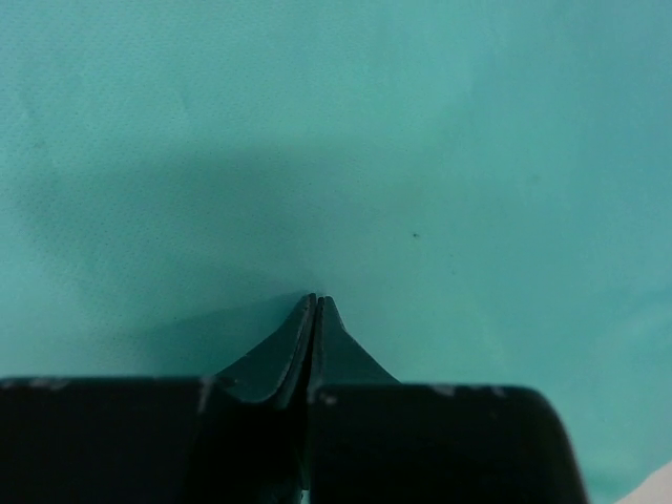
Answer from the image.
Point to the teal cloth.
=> <420, 137>
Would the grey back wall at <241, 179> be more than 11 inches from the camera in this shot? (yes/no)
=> The camera can't see the grey back wall from here.
